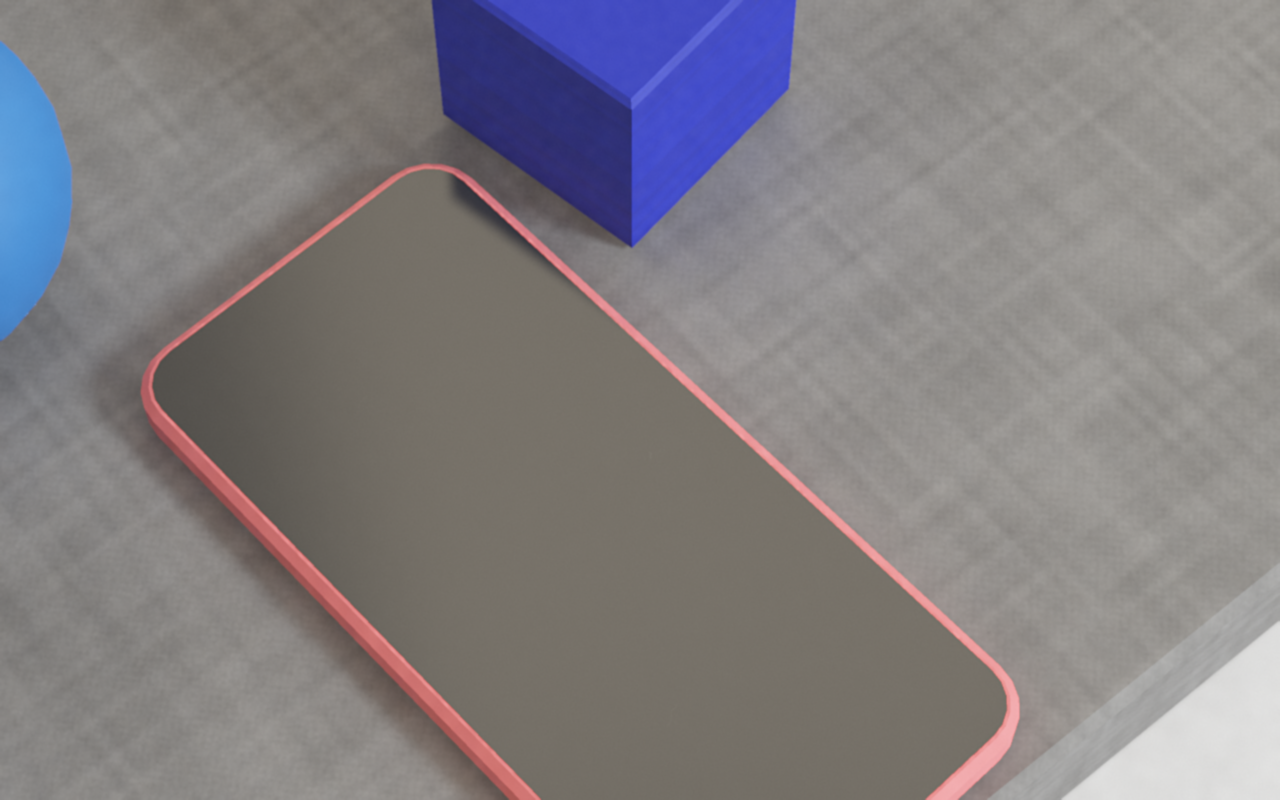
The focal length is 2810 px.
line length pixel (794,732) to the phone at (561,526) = 51mm
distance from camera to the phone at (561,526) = 452mm
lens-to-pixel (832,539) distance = 451mm
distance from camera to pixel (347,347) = 468mm
